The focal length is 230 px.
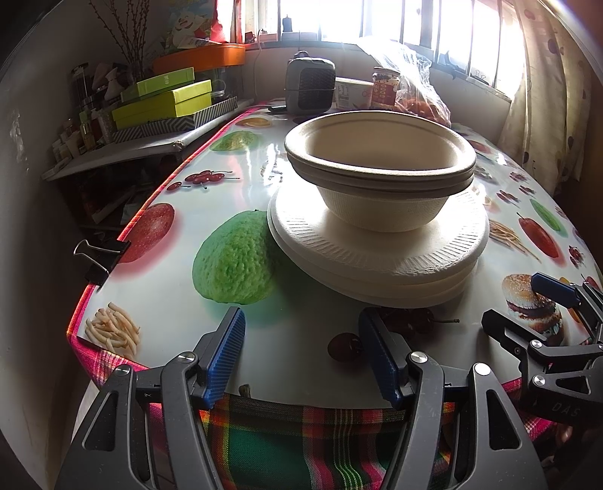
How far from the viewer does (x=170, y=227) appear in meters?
0.184

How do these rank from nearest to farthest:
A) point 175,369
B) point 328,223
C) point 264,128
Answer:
point 175,369 < point 328,223 < point 264,128

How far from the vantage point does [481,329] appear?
0.115 metres

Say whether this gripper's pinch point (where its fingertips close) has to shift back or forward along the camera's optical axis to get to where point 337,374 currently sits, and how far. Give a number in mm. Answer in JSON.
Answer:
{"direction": "back", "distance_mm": 25}

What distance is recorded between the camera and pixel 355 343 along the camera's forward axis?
0.381 feet

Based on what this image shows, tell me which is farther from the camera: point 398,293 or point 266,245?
point 266,245

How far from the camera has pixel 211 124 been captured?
1.541 ft

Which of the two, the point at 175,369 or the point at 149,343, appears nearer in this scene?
the point at 175,369

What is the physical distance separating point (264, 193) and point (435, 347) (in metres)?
0.191

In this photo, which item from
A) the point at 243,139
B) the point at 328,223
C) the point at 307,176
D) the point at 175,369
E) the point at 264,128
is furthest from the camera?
the point at 264,128

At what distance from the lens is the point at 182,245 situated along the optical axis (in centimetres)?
16.9

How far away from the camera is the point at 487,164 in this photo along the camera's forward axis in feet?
1.124

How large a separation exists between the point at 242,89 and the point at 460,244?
0.852 metres

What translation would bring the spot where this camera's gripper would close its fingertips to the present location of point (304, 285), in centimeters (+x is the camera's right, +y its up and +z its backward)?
(0.3, 1.5, -1.3)

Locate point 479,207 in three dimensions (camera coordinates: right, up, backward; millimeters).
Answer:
(143, 37, -142)

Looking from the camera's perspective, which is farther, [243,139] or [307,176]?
[243,139]

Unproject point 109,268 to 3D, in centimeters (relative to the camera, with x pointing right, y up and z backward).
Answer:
(-16.3, -1.3, -14.9)

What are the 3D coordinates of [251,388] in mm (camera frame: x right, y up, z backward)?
(-24, -67, -100)

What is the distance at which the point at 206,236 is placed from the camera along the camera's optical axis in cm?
17.6

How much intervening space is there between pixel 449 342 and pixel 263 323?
113 millimetres

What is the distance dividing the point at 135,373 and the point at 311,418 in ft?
0.268

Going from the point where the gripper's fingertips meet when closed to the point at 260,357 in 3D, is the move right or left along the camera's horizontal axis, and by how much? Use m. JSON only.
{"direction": "left", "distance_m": 0.020}

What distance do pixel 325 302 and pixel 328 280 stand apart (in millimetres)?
16

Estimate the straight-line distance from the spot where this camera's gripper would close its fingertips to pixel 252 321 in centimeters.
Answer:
2.8

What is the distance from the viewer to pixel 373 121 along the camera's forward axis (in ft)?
0.580

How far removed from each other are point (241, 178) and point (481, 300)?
0.832 feet

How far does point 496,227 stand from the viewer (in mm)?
191
